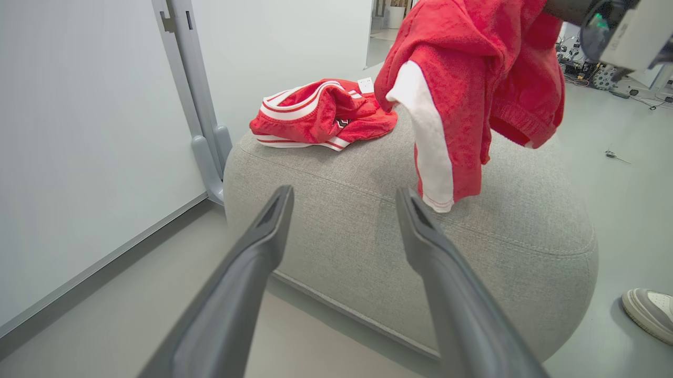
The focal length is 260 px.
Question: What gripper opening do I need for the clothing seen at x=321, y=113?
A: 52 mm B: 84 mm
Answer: B

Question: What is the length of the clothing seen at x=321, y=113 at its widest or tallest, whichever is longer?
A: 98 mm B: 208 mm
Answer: B

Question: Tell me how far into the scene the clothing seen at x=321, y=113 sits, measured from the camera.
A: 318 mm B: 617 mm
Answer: A

